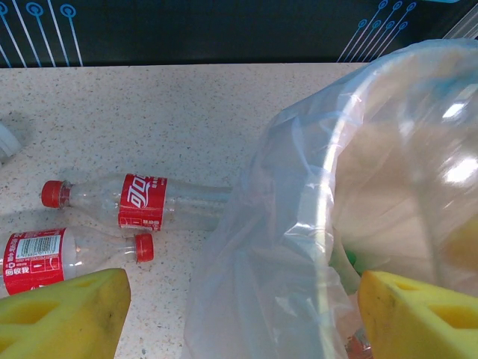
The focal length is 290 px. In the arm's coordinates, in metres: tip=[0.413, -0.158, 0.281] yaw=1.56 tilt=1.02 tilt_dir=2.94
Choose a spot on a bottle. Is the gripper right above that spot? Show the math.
Bottle: pixel (130, 201)
Spot straight below the gripper: (174, 325)
Offset right in the picture ≈ -0.064 m
Offset up in the picture ≈ 0.114 m
Picture right, in the arm's axes = (cos(yaw), sin(yaw)) = (cos(1.56), sin(1.56)) = (0.011, 1.000)
Picture up, in the arm's axes = (-sin(yaw), cos(yaw)) = (-1.000, 0.011)
Move = offset right × picture right + offset up × picture up = -0.064 × (0.011, 1.000) + 0.114 × (-1.000, 0.011) = (-0.115, -0.063) m
New position = tip + move = (0.413, -0.158) + (-0.115, -0.063) = (0.298, -0.221) m
Distance to move = √((-0.115)² + (-0.063)²) = 0.131 m
Lined up (within 0.02 m)? 0.131 ≥ 0.02, so no
